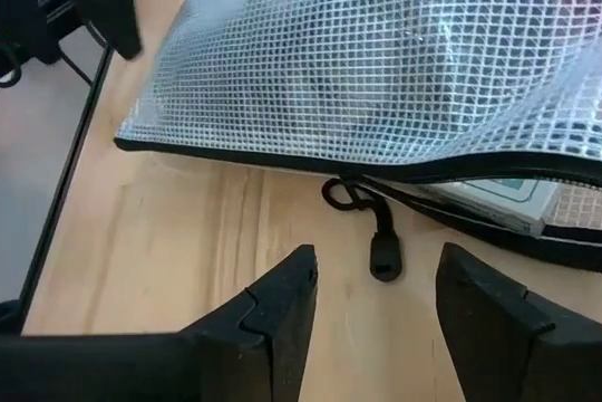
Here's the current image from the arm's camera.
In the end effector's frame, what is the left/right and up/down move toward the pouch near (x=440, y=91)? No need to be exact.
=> Go 2 cm right and 5 cm up.
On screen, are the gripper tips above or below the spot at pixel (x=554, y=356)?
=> The gripper tips appear above the spot at pixel (x=554, y=356) in the picture.
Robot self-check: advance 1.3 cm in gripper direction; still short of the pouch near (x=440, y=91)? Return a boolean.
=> true
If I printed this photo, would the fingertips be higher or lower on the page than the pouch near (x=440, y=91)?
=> The fingertips are lower in the photo.
